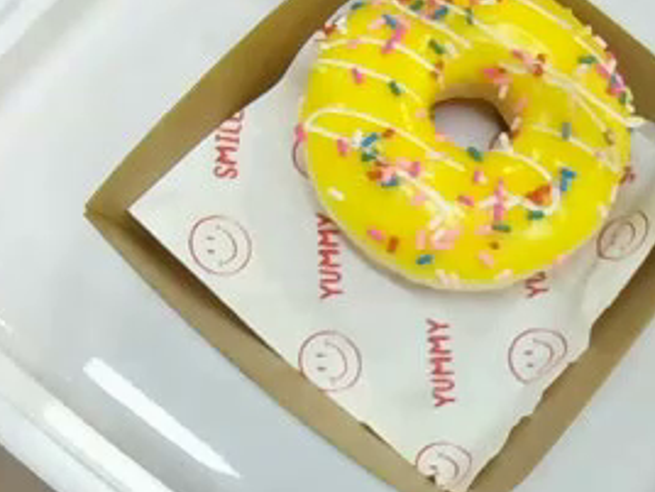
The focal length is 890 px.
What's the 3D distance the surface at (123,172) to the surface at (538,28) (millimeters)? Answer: 120 millimeters
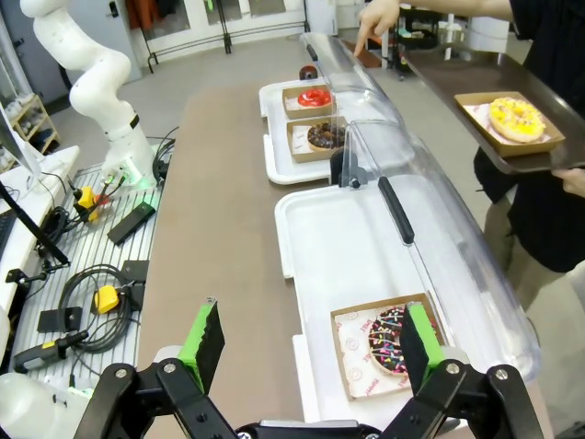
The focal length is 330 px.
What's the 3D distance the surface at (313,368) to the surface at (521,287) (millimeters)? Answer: 799 millimeters
